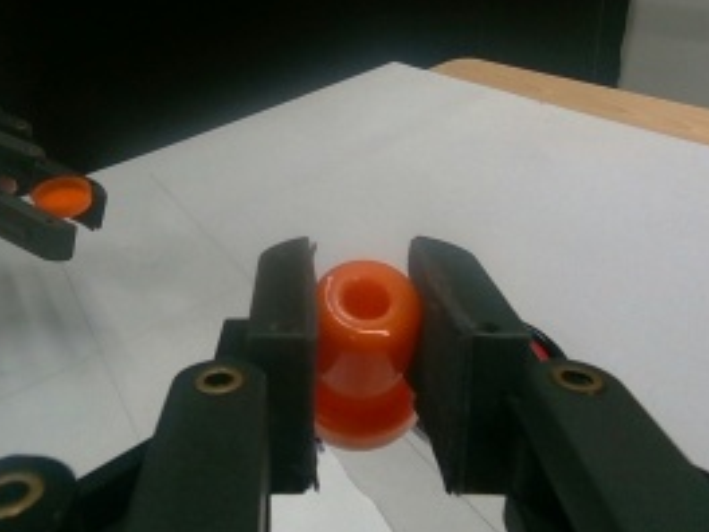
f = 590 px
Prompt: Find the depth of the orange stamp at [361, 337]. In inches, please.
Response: 3.2

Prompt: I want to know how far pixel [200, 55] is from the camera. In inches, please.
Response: 30.3

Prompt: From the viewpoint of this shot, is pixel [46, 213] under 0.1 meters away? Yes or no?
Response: No.

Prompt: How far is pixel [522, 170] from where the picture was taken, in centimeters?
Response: 40.7

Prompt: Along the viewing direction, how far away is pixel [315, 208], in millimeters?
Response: 400

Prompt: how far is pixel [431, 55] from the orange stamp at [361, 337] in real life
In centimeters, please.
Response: 105.4

